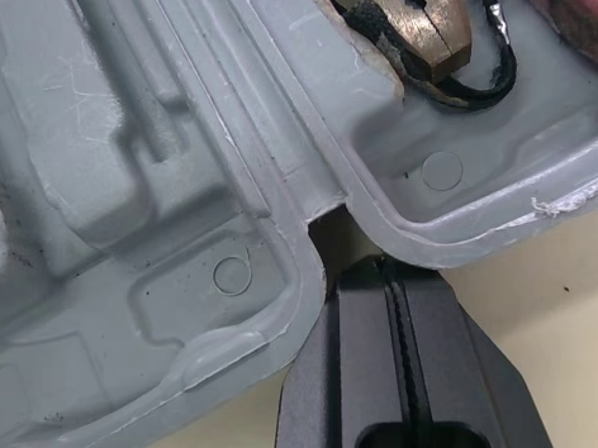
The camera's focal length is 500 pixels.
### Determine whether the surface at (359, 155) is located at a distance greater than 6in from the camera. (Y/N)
N.

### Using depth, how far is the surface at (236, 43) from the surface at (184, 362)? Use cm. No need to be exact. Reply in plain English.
The 3D distance between the surface at (236, 43) and the surface at (184, 362) comes to 6cm.

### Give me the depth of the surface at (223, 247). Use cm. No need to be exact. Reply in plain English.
In this image, the depth of the surface at (223, 247) is roughly 10cm.

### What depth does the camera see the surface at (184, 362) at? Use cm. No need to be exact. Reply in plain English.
In this image, the depth of the surface at (184, 362) is roughly 9cm.

